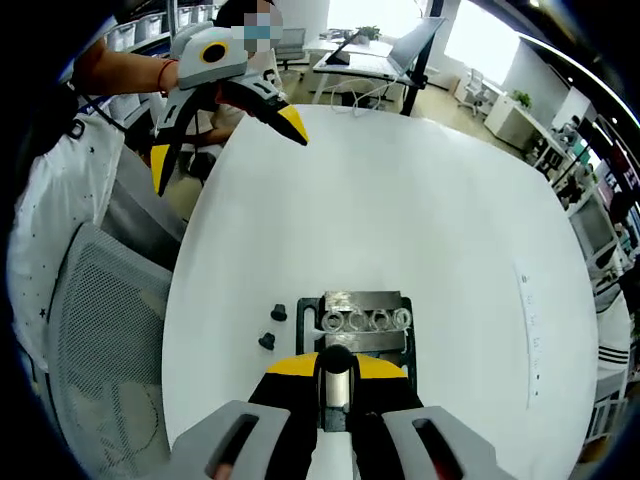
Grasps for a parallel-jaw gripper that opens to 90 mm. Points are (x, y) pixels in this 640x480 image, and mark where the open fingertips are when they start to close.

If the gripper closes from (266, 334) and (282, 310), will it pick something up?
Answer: No

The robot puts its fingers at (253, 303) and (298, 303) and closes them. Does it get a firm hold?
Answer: No

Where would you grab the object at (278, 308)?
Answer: [[259, 315], [300, 310]]

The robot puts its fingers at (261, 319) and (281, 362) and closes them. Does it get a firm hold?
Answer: Yes

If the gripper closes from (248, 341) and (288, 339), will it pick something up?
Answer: Yes

